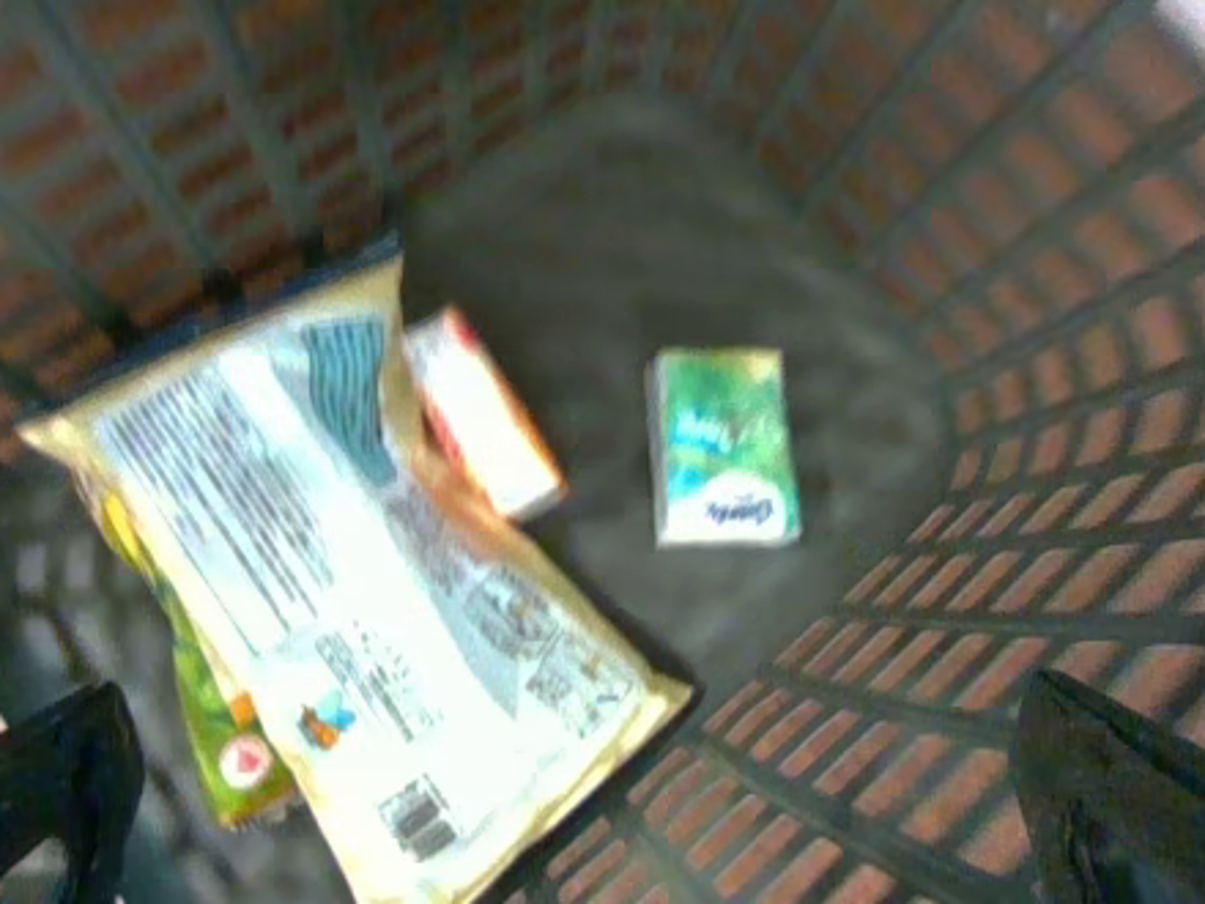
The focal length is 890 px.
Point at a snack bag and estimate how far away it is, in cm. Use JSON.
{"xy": [455, 697], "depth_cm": 27.2}
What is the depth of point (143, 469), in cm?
25.8
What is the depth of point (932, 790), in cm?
20.4
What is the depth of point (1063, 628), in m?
0.221
